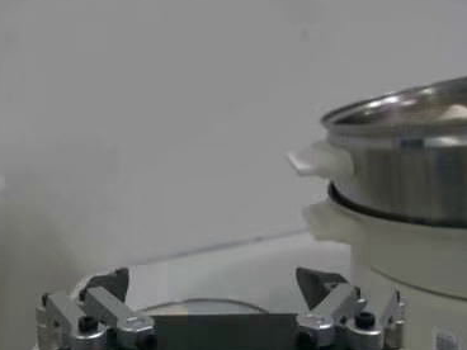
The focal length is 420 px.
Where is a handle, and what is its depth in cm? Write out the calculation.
Position in the image: (321, 160)
Endpoints: (288, 160), (352, 160)
Size in pixels = 352 - 288 = 64 px
Physical size ≈ 5.8 cm
Depth = focal length · physical size / size in pixels = 420 · 5.8 / 64 = 38.1 cm
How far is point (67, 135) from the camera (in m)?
0.73
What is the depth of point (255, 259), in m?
0.67
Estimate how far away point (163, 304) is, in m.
0.58
